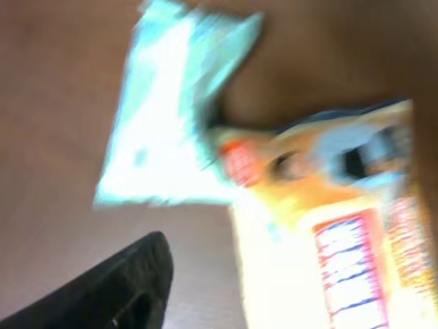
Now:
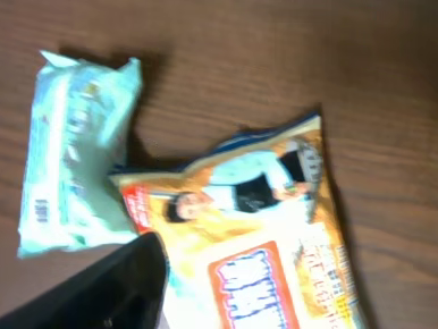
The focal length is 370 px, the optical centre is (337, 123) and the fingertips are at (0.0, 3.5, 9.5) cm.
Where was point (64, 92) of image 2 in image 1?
[186, 37]
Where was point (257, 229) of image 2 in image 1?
[357, 196]
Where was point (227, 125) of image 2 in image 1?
[311, 96]
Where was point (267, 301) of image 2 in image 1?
[363, 266]
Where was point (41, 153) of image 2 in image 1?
[147, 96]
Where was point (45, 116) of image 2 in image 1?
[157, 58]
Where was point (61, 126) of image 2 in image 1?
[180, 70]
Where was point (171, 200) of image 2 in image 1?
[280, 157]
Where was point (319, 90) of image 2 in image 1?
[398, 77]
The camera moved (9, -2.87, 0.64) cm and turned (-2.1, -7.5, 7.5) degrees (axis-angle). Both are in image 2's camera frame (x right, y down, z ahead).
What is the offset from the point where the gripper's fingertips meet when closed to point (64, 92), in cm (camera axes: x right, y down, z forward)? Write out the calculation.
In image 1: (186, 37)
Lens distortion: small
Without the rotation = (186, 37) rotated by (2.1, 7.5, -7.5) degrees = (229, 43)
Parallax in x = 229 - 64 = 165 px
Pixels from centre = 229 - 337 = -108 px
Depth = (focal length * move right - pixels from centre * move ahead) / parallax = (370 * 9 - (-108) * 0.64) / 165 = (3330 - (-69.12)) / 165 = 3399.12 / 165 = 20.6 cm
Right of the camera ≈ -15.4 cm
Down from the camera ≈ -1.7 cm
From the fingertips = (right, down, depth) - fingertips = (-15.4, -1.7, 20.6) - (0.0, 3.5, 9.5) = (-15.4, -5.2, 11.1) cm
Would closing now pinch that exact spot? no
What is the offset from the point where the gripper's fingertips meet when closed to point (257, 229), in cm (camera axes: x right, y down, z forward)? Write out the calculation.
In image 1: (357, 196)
Lens distortion: small
Without the rotation = (357, 196) rotated by (2.1, 7.5, -7.5) degrees = (414, 177)
Parallax in x = 414 - 257 = 157 px
Pixels from centre = 414 - 337 = 77 px
Depth = (focal length * move right - pixels from centre * move ahead) / parallax = (370 * 9 - 77 * 0.64) / 157 = (3330 - 49.28) / 157 = 3280.72 / 157 = 20.9 cm
Right of the camera = (x - centre x) * depth / focal length = (257 - 337) * 20.9 / 370 = -4.5 cm
Down from the camera = (y - centre y) * depth / focal length = (229 - 123) * 20.9 / 370 = 6.0 cm
From the fingertips = (right, down, depth) - fingertips = (-4.5, 6.0, 20.9) - (0.0, 3.5, 9.5) = (-4.5, 2.5, 11.4) cm
Would closing now pinch that exact spot? no
